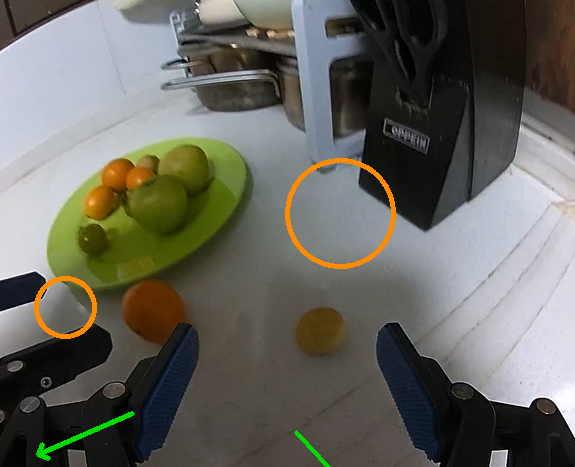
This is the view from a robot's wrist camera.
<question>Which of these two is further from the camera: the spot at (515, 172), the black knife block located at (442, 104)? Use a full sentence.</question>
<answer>Of the spot at (515, 172) and the black knife block located at (442, 104), the one with the larger depth is the spot at (515, 172).</answer>
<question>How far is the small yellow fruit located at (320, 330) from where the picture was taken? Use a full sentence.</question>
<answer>The depth of the small yellow fruit located at (320, 330) is 0.164 m.</answer>
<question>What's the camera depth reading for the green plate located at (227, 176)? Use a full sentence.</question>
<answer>The green plate located at (227, 176) sits 0.288 m from the camera.</answer>
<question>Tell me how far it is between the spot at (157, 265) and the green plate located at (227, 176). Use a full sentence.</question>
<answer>Measured point to point, the spot at (157, 265) and the green plate located at (227, 176) are 0.112 m apart.</answer>
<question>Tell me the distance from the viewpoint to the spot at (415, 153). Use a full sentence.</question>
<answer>Looking through the camera, the spot at (415, 153) is about 0.209 m away.</answer>
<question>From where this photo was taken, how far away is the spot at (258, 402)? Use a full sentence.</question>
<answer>The estimated depth of the spot at (258, 402) from the camera is 0.159 m.</answer>
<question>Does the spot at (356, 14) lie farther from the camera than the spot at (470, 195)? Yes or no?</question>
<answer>no</answer>
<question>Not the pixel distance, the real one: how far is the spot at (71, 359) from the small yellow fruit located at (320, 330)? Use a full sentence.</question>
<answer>distance from the spot at (71, 359) to the small yellow fruit located at (320, 330) is roughly 0.124 m</answer>
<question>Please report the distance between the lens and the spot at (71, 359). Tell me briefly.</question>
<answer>The camera depth at the spot at (71, 359) is 0.096 m.</answer>
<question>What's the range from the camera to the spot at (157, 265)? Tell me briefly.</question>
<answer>The spot at (157, 265) sits 0.217 m from the camera.</answer>
